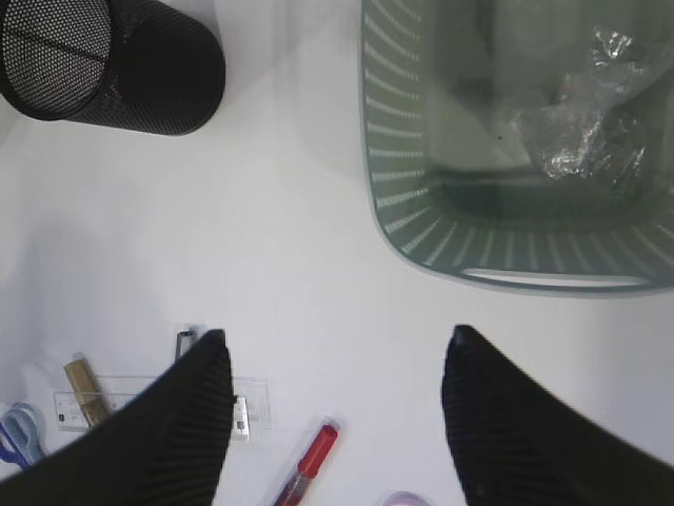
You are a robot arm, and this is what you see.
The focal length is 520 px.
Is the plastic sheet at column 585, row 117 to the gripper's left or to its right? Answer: Right
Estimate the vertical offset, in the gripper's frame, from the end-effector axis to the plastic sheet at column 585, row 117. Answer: Up: 0.8 inches
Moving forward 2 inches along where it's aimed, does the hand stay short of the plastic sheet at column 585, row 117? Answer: Yes
